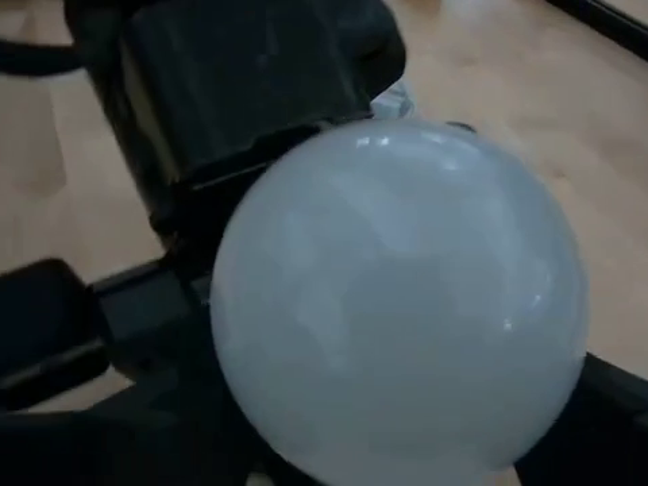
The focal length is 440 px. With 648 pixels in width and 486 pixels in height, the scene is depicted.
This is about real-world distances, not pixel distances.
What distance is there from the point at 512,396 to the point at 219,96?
0.08 metres

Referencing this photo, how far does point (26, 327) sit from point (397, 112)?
0.26m

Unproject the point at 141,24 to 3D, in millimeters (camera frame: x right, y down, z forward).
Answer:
(-40, -48, 98)

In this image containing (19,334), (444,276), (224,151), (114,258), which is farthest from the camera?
(114,258)

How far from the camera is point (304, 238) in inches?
2.54

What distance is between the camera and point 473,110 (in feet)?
1.11

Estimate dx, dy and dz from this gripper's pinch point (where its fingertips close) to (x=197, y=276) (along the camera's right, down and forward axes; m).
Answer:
(-0.050, -0.009, 0.023)

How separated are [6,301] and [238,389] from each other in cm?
8.2

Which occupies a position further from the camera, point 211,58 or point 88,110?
point 88,110

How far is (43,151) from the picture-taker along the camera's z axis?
0.913ft

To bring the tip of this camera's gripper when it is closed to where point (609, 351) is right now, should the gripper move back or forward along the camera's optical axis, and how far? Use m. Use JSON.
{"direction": "forward", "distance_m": 0.097}

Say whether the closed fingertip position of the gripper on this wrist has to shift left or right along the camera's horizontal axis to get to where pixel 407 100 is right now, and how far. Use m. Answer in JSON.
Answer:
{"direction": "right", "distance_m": 0.048}

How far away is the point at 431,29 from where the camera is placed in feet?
1.39

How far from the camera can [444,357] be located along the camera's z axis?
0.06m

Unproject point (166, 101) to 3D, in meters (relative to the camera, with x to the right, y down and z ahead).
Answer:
(-0.033, -0.030, 0.094)

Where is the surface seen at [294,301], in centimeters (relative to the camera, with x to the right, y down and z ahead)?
(-0.4, 0.8, 6.4)

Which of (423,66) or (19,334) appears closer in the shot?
(19,334)

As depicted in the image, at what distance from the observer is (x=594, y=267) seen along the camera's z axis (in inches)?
9.51

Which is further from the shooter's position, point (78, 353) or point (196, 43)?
point (78, 353)

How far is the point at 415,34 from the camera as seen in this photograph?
414mm

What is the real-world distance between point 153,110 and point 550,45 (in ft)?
1.45

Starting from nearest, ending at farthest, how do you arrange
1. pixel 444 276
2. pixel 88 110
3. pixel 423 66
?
pixel 444 276 < pixel 88 110 < pixel 423 66

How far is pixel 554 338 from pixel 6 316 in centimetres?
12.6

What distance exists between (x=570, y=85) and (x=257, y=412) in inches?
16.04

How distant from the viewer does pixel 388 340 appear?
2.42 inches

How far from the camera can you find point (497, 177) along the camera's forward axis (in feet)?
0.22

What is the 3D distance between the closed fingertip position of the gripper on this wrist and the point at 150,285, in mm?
66
